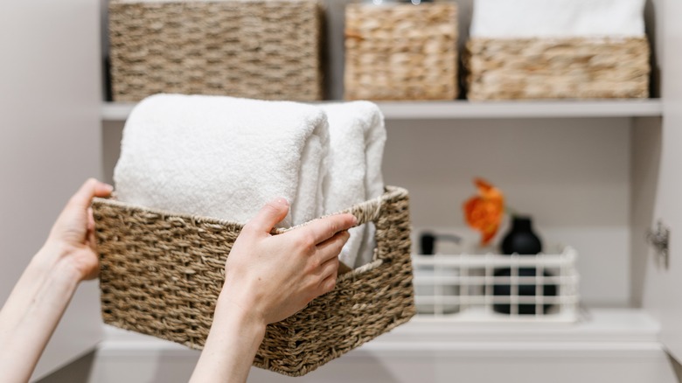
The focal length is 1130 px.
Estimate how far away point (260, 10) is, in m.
1.59
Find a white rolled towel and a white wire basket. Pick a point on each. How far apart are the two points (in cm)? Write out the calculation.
White rolled towel: pixel (224, 156), depth: about 120.2 cm
White wire basket: pixel (498, 288), depth: about 165.8 cm
Difference in the image plane: about 40.0 cm
Depth difference = 165.8 - 120.2 = 45.6 cm
Straight-line distance = sqrt(difference in the image plane^2 + depth difference^2) = sqrt(40.0^2 + 45.6^2) = 60.7 cm
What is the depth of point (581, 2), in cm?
158.3
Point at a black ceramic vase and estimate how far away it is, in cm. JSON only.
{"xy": [522, 247], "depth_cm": 166.8}
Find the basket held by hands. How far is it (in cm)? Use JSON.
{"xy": [192, 278], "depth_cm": 122.5}
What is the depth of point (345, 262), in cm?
125.7
